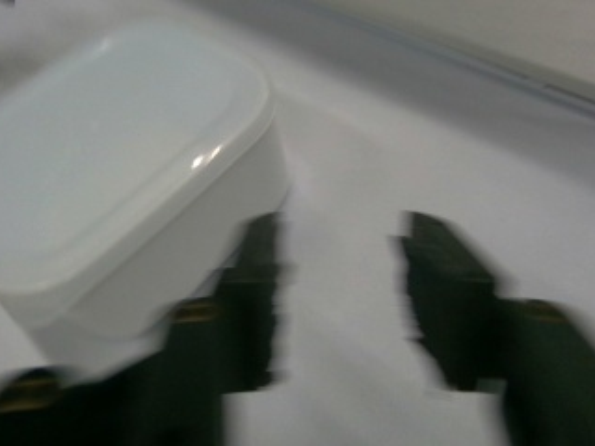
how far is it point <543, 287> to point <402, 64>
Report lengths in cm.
Around 15.3 centimetres, point to point.
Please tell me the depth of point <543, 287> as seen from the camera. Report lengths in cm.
Around 15.9 centimetres.
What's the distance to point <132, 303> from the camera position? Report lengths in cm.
It's 16.8 centimetres away.
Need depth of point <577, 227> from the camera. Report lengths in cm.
The camera is 16.9 centimetres from point <577, 227>.
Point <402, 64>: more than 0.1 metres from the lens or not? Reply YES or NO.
YES.
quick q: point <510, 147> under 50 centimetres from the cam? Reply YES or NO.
YES.
